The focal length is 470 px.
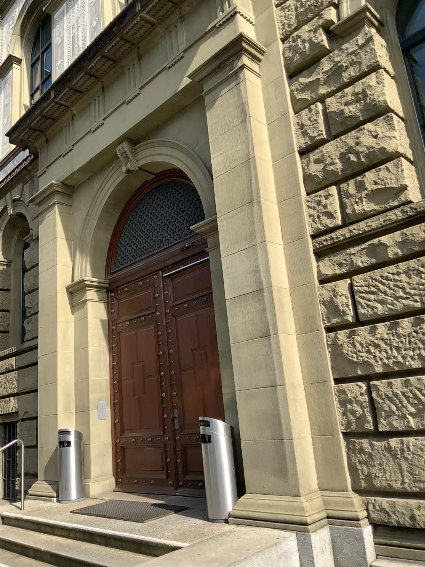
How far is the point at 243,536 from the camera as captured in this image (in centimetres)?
409

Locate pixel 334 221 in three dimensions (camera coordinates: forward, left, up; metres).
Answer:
(4.97, -1.29, 0.59)

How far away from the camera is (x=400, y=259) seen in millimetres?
4348

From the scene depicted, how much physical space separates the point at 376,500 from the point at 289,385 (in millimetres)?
1234

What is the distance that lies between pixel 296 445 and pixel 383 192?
2570 mm

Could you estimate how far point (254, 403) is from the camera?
4.94 m

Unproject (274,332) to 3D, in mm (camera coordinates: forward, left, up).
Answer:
(4891, -652, -567)

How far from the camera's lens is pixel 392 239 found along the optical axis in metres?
4.46

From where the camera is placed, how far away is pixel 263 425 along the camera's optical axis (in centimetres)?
482

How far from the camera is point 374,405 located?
432 cm

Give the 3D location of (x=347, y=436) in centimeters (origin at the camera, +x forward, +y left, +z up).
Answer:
(449, -129, -151)

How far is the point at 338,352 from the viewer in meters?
4.62

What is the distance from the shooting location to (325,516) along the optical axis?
434 centimetres

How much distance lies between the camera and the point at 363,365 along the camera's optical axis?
4430 mm
